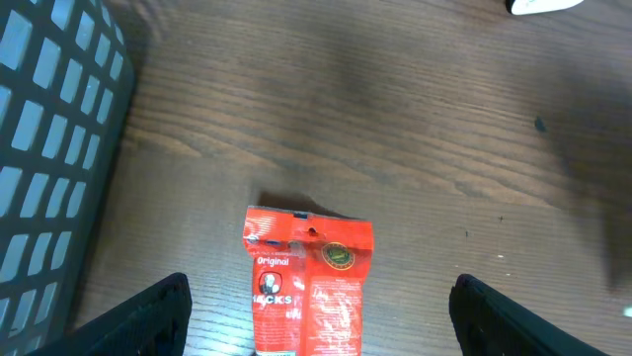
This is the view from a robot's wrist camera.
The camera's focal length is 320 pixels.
- the red snack packet near (310, 250) observed depth: 26 centimetres
